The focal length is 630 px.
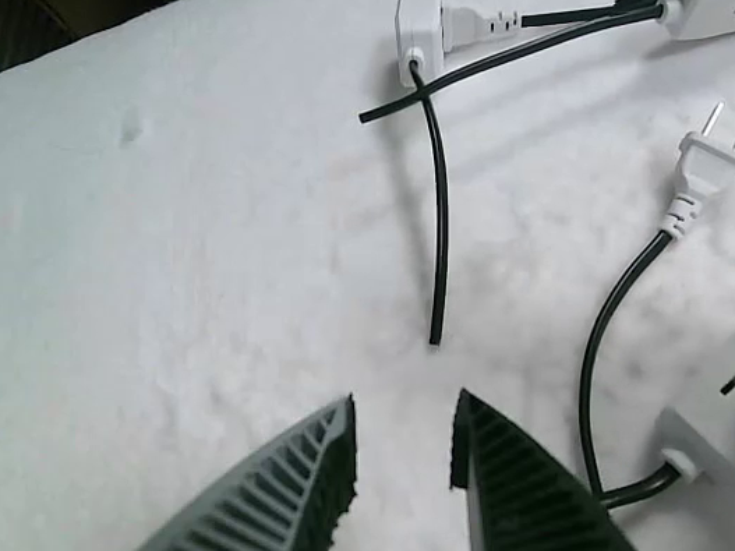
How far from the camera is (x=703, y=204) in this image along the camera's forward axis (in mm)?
207

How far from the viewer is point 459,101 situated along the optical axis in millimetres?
254

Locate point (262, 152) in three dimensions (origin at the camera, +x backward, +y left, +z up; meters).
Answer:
(-0.271, 0.044, 0.052)

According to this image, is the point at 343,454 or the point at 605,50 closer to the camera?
the point at 343,454

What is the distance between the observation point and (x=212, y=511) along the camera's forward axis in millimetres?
96

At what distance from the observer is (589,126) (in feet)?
0.764

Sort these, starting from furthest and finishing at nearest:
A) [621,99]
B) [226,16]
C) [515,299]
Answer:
[226,16] > [621,99] > [515,299]

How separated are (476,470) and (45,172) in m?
0.269

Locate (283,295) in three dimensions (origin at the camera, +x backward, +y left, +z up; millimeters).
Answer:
(-236, 31, -7)

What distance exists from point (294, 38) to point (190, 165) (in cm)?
7.7

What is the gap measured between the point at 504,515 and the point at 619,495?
0.087m

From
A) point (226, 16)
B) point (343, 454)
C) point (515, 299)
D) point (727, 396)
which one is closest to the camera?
point (343, 454)

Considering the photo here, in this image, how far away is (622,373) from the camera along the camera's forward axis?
191 millimetres

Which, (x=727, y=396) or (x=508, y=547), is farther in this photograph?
(x=727, y=396)

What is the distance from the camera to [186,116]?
294 mm

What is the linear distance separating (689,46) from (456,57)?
88 mm

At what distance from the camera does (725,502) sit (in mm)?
169

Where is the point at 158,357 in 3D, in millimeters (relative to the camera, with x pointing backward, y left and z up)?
(-239, 78, -31)

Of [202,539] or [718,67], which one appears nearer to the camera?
[202,539]

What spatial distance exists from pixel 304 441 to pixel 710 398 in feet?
0.370

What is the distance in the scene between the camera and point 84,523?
0.215m

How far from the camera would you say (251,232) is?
254 millimetres

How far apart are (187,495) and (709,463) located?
15.7cm
